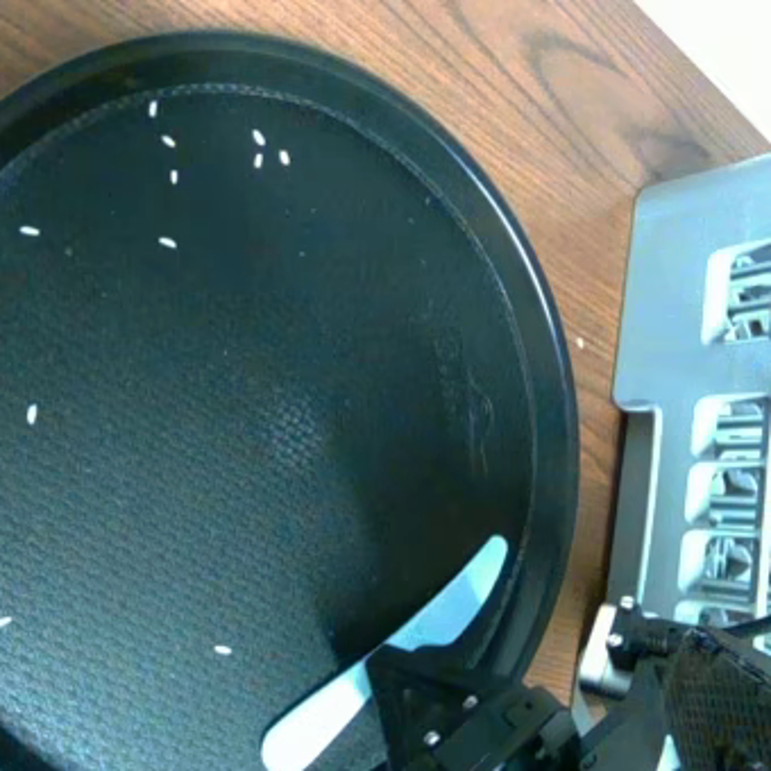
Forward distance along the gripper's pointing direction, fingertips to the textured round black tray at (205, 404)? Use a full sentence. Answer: For the fingertips to be even with the textured round black tray at (205, 404), the arm must advance 21.7cm.
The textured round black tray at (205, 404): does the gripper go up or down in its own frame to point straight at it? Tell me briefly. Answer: Go down.
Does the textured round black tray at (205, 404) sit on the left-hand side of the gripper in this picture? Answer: Yes.
